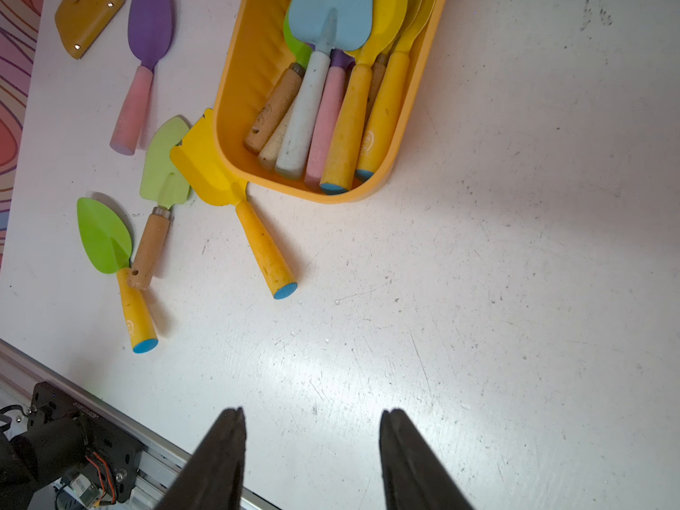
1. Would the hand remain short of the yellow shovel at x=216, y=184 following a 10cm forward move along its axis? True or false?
true
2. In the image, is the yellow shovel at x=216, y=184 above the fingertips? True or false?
True.
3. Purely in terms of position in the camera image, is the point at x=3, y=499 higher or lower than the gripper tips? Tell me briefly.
In the camera image, the point at x=3, y=499 appears lower than the gripper tips.
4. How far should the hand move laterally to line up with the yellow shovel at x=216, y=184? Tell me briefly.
About 11.7cm to the left.
